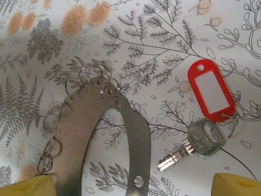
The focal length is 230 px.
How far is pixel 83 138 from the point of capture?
0.733ft

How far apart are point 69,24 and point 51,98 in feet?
0.31

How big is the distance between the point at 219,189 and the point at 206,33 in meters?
0.13

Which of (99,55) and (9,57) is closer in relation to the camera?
(99,55)

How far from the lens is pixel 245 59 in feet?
0.52

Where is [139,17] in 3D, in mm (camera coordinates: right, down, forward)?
(8, -77, 221)

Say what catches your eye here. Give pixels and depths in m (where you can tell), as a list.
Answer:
- red tag (211,87): 0.165 m
- keyring (211,138)
- keys (200,141): 0.160 m

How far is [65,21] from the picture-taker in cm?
29.0

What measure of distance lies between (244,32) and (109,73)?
122 millimetres

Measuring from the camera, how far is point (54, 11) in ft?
1.02

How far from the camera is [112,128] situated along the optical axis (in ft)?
0.68

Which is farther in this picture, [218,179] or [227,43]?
[227,43]

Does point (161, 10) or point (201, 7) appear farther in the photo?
point (161, 10)

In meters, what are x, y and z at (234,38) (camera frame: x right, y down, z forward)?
(0.075, -0.043, 0.165)

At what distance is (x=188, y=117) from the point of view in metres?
0.17

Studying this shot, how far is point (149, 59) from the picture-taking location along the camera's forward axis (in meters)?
0.20

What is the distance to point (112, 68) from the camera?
22.5 cm

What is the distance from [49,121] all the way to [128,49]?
12.2cm
